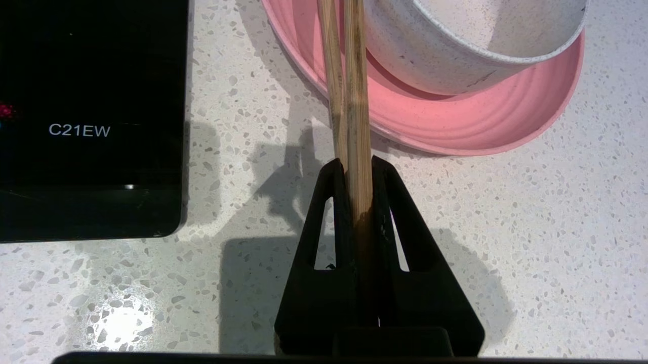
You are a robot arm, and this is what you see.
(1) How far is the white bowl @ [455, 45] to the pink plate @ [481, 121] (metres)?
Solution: 0.071
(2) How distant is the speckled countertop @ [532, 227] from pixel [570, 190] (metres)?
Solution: 0.043
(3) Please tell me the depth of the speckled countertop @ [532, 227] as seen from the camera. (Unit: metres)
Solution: 0.193
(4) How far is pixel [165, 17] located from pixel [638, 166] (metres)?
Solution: 0.313
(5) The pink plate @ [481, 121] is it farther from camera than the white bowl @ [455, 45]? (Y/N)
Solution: Y.
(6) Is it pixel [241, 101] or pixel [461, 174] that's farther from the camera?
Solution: pixel [461, 174]
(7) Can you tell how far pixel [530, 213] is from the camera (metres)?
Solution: 0.195
